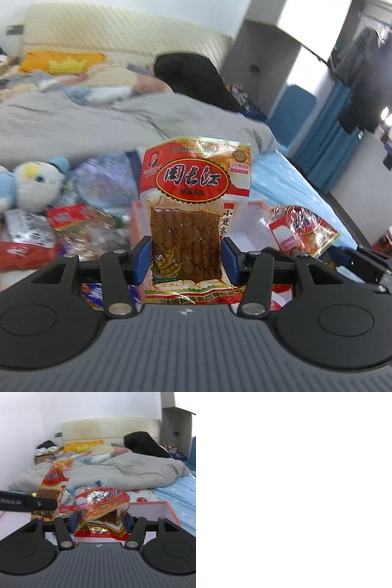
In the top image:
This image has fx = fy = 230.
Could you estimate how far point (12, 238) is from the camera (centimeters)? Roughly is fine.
~36 centimeters
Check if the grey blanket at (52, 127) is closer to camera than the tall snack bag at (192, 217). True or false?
false
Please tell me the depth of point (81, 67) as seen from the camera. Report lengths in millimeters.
~1180 millimeters
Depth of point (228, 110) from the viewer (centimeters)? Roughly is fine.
~119 centimeters
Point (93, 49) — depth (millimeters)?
~1369 millimeters
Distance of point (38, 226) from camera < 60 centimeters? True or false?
true
